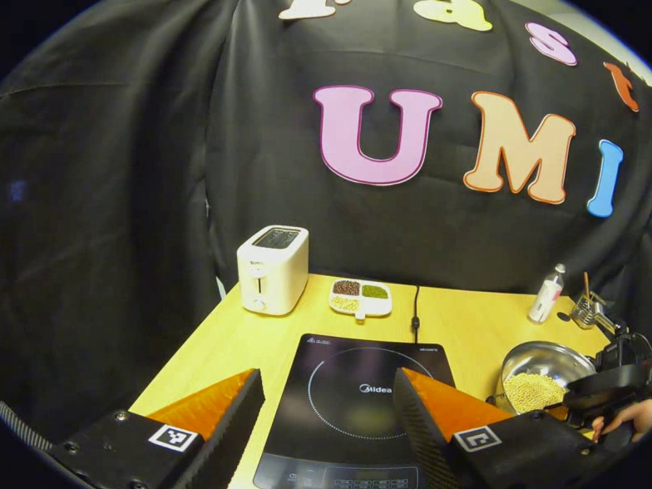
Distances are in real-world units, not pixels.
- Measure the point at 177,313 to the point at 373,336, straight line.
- 60.8 cm
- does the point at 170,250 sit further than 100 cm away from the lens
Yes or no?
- no
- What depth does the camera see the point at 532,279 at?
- 63.4 cm from the camera.
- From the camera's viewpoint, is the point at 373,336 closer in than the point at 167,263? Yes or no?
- yes
